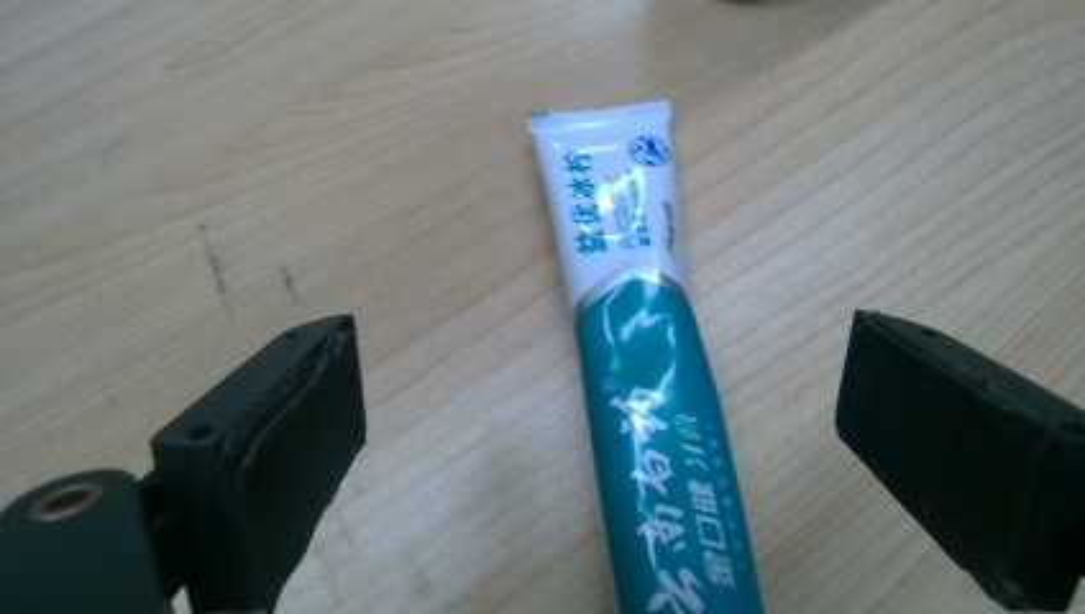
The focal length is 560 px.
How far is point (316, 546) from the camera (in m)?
0.149
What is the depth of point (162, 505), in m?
0.060
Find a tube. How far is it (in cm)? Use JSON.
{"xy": [648, 385], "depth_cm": 13.4}
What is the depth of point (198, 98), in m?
0.213
